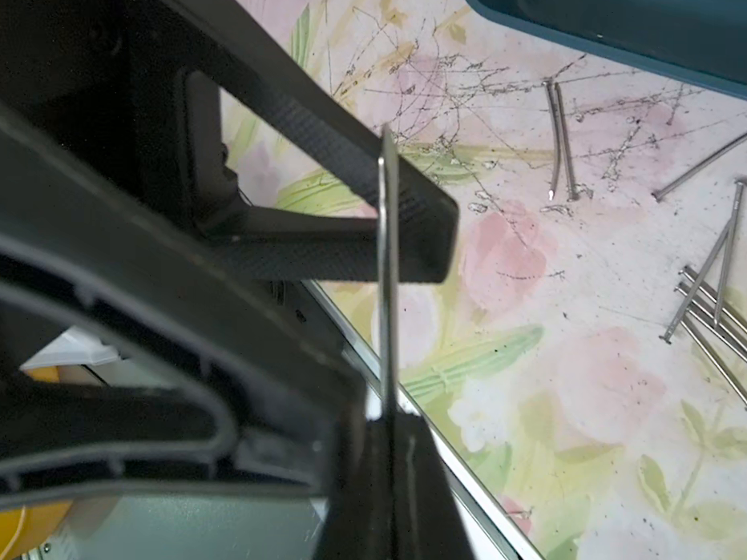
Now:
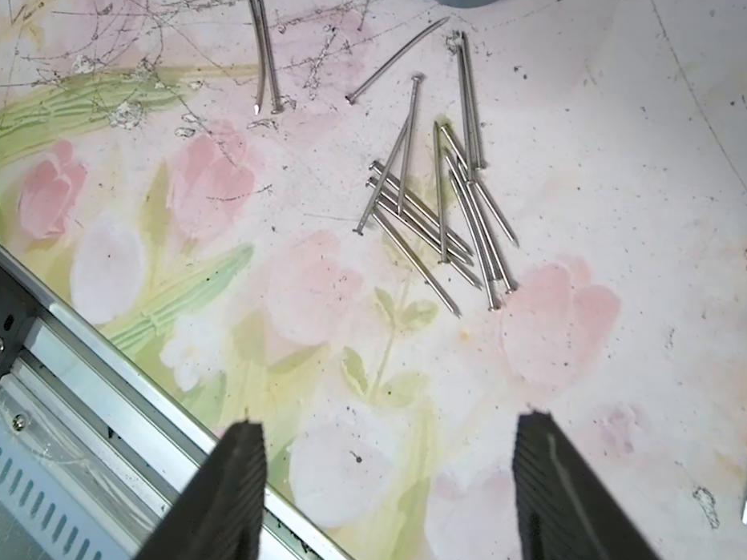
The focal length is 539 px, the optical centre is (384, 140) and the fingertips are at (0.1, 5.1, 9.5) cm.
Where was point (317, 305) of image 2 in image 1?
[612, 403]
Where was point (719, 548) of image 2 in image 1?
out of view
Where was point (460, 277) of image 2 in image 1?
out of view
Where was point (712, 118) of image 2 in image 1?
out of view
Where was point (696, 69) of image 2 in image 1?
out of view
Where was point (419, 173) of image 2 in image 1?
[742, 286]
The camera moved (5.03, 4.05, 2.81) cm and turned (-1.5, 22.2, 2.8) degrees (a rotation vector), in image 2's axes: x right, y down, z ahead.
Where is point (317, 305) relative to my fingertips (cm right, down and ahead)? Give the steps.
Match in image 1: (612, 403)
Lens distortion: small
Without the rotation = (612, 403) rotated by (1.5, -22.2, -2.8) degrees = (400, 359)
Disparity in x = 400 - 317 = 83 px
Pixels from centre = 400 - 384 = 16 px
Depth = (focal length * move right - pixels from centre * move ahead) / disparity = (539 * 5.03 - 16 * 2.81) / 83 = (2711.17 - 44.96) / 83 = 2666.21 / 83 = 32.1 cm
Right of the camera ≈ -4.0 cm
Down from the camera ≈ 9.2 cm
Offset = (right, down, depth) - fingertips = (-4.0, 9.2, 32.1) - (0.1, 5.1, 9.5) = (-4.1, 4.1, 22.6) cm
Between the fingers? no
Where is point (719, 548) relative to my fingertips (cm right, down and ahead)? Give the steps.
Match in image 1: out of view, so can't triangulate
Depth by eye ≈ 25.7 cm
Right of the camera ≈ 16.0 cm
Down from the camera ≈ 18.2 cm
Offset = (right, down, depth) - fingertips = (16.0, 18.2, 25.7) - (0.1, 5.1, 9.5) = (15.9, 13.1, 16.2) cm
Between the fingers? no
